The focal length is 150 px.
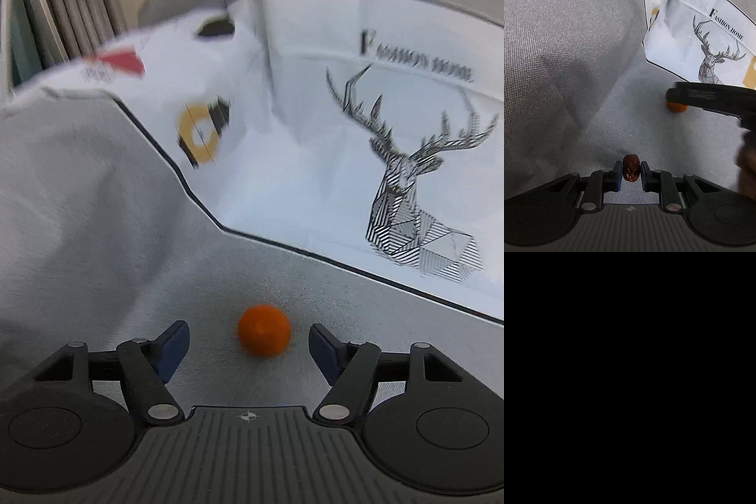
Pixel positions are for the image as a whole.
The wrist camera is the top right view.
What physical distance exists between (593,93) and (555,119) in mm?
64

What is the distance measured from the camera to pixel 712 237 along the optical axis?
3.5cm

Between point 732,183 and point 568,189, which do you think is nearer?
point 568,189

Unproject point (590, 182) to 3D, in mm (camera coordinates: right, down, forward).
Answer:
(-25, 35, 83)

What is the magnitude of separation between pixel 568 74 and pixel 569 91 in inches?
0.66

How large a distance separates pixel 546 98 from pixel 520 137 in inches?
1.23

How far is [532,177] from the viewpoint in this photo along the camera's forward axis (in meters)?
0.097

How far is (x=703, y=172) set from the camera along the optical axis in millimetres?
219

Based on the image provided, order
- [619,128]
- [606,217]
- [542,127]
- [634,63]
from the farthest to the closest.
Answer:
1. [634,63]
2. [619,128]
3. [542,127]
4. [606,217]

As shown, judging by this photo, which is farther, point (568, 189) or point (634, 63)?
point (634, 63)

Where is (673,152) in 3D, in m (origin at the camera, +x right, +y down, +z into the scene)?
(0.069, 0.042, 0.220)

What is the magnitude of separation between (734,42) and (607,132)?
418 millimetres

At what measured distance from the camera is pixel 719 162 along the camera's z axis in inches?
9.32

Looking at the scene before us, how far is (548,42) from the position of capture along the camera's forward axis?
0.070 meters

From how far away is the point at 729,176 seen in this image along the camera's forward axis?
23.1 cm

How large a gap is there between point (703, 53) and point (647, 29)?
19.0 cm

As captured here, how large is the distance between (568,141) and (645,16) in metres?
0.220

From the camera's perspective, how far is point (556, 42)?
0.075 m

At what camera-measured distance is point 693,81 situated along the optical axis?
303mm

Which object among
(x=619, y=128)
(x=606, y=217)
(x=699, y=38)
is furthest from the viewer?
(x=699, y=38)

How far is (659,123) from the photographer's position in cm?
23.4

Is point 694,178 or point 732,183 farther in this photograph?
point 732,183

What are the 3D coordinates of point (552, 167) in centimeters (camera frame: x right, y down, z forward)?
(-8.1, 4.2, 13.0)
